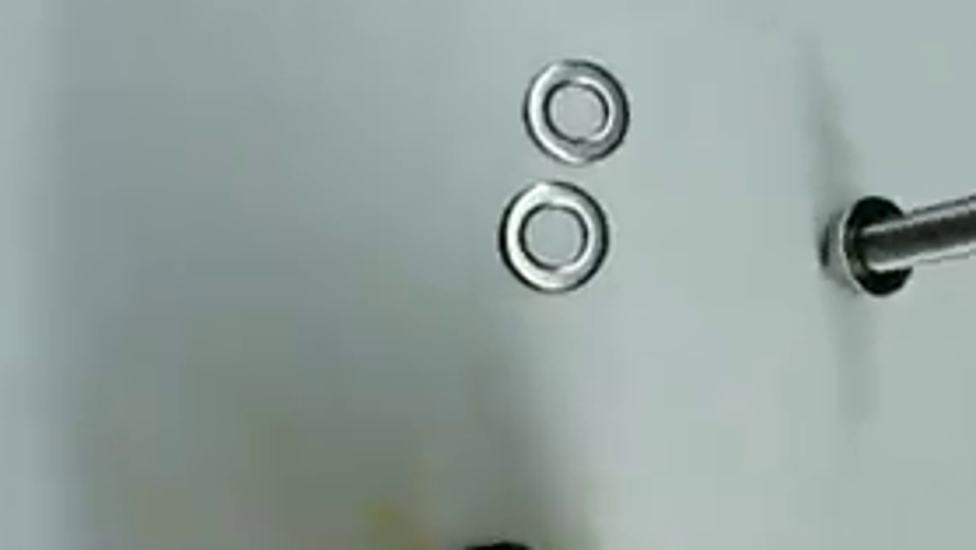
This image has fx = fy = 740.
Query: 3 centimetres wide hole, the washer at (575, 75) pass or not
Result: Yep.
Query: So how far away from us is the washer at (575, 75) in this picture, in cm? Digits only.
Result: 13.7
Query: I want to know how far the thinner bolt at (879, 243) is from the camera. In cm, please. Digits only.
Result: 12.0
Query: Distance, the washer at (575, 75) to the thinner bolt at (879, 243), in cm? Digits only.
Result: 6.6
